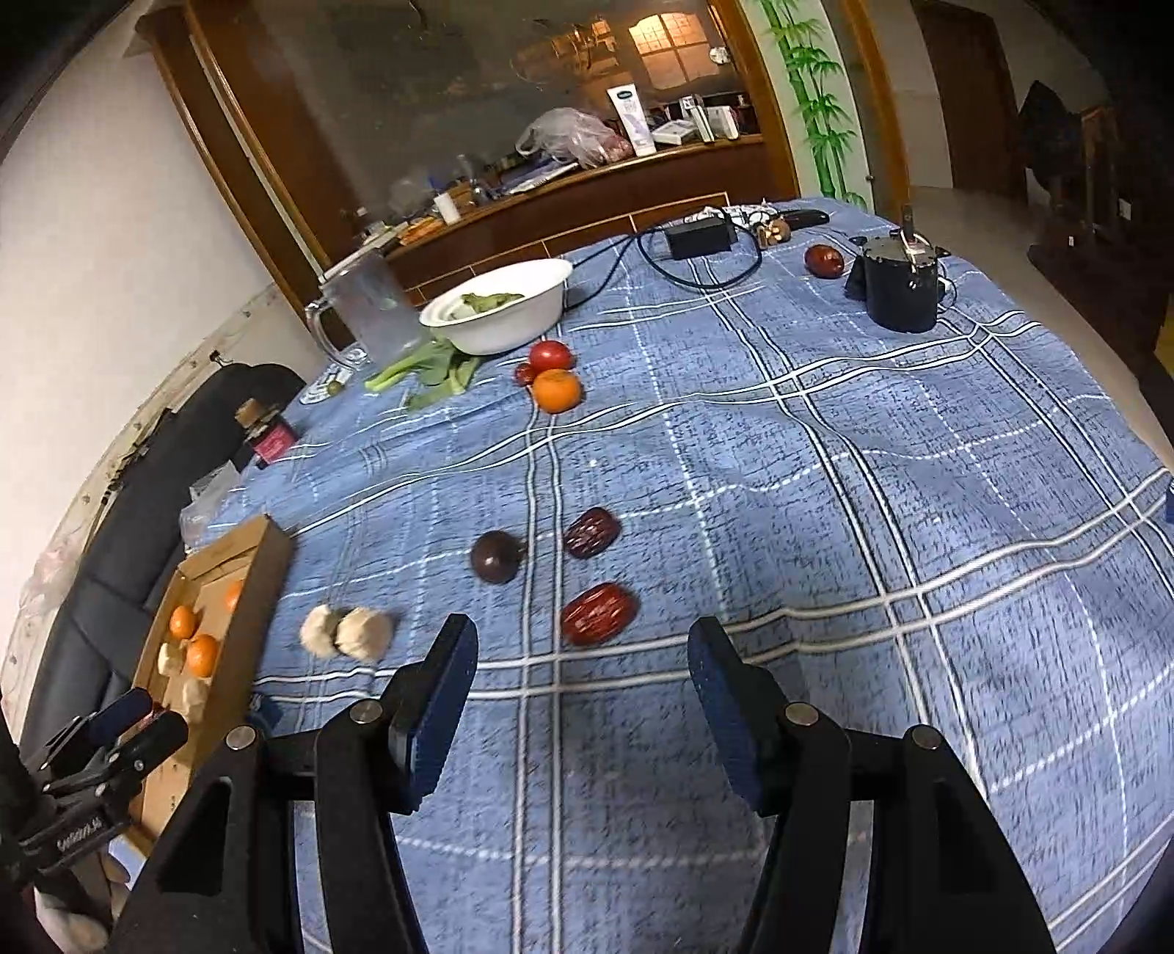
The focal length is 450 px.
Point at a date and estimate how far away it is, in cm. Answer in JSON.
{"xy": [596, 614], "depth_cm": 17.5}
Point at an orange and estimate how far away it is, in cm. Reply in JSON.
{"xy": [556, 389], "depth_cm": 29.3}
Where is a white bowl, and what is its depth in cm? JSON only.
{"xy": [503, 329], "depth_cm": 36.8}
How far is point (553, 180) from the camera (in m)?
0.745
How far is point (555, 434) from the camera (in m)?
0.284
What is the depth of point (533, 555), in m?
0.230
